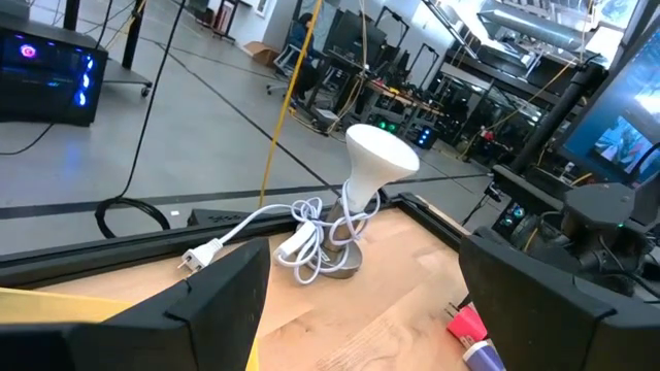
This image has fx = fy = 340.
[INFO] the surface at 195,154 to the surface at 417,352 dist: 7.5 feet.
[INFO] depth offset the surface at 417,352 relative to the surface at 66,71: -4.8 feet.
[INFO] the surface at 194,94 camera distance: 11.1 feet.
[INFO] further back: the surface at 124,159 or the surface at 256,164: The surface at 256,164.
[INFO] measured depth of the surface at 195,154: 7.7 feet.
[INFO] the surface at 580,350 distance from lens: 0.2 feet.
